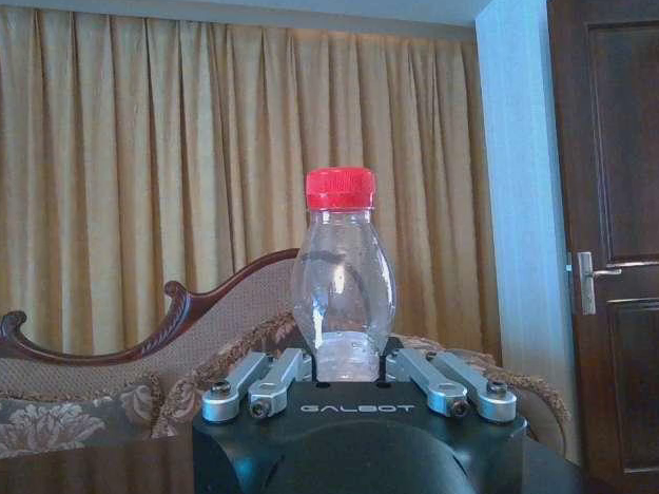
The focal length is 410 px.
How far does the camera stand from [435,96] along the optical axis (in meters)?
2.545

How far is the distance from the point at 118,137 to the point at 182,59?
0.529 m

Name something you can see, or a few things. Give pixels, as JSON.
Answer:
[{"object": "bottle", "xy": [344, 281]}]

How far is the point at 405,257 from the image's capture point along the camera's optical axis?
2426 millimetres

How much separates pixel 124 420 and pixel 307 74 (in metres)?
1.947

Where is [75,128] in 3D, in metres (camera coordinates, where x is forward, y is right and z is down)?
(2.019, -1.261, -0.590)

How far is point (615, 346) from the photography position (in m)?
1.546

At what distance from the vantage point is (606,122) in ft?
5.250

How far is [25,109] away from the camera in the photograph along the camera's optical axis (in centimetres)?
196.9

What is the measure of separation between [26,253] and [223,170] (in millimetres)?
1012

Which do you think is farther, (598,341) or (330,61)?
(330,61)

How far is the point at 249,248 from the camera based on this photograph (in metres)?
2.205

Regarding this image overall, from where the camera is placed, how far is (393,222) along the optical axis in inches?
94.87

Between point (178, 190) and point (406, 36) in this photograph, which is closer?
point (178, 190)

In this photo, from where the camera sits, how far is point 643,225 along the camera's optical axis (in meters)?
1.581

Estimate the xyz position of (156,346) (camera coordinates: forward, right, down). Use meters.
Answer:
(1.560, -0.661, 0.382)

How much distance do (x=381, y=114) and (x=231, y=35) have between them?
3.095 ft

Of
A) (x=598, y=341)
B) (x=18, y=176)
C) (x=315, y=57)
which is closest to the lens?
(x=598, y=341)
